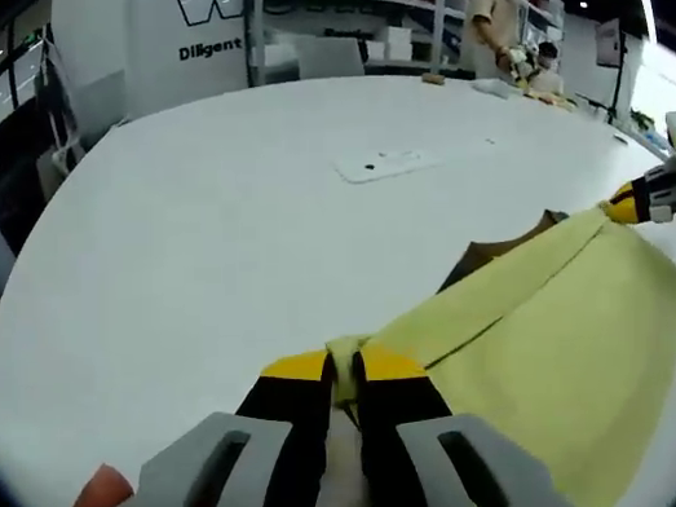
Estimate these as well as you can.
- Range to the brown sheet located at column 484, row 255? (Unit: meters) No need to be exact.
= 0.17
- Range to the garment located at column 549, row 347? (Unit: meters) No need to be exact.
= 0.11
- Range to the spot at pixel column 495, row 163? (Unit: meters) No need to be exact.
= 0.29
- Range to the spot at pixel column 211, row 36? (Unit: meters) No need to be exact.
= 1.49
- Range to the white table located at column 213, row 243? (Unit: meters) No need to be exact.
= 0.19
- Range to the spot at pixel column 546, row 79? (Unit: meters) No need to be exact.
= 1.57
